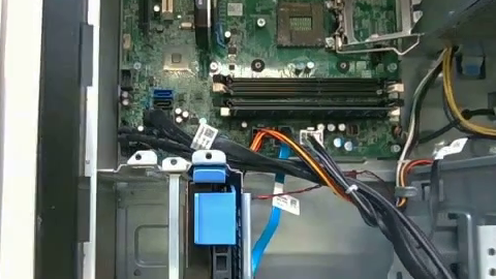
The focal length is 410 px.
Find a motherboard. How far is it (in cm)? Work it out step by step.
Pixel: (264, 16)
Edges: (123, 29), (401, 36)
Size in the image = √((401 - 123)² + (36 - 29)²) = 278 px
Physical size ≈ 23.7 cm
Depth = focal length × physical size / size in the image = 410 × 23.7 / 278 = 35.0 cm
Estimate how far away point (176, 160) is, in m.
0.213
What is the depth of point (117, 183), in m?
0.363
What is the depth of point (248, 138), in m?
0.350
